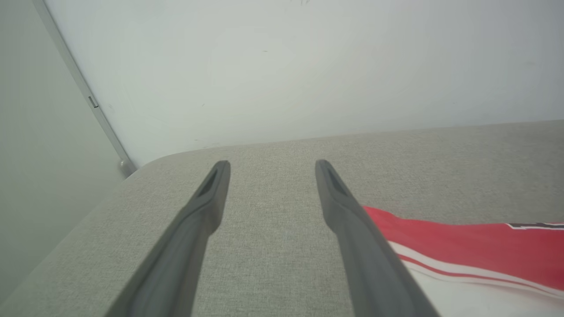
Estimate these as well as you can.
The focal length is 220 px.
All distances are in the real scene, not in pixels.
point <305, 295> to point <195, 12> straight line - 61.2 cm
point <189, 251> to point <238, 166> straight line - 31.7 cm
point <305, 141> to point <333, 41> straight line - 26.3 cm
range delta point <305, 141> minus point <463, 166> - 15.1 cm
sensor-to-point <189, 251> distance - 6.5 cm
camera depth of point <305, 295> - 18.0 cm
